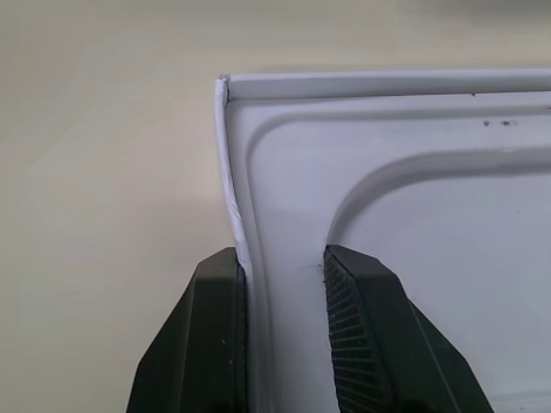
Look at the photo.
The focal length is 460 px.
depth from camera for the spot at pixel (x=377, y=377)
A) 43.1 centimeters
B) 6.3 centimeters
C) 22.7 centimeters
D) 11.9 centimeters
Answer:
B
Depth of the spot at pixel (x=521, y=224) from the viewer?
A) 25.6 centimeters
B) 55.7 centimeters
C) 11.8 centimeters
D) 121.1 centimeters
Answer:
C
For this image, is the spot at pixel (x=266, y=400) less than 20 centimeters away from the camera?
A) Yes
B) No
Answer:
A
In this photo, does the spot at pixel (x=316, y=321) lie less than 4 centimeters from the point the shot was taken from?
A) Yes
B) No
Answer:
B
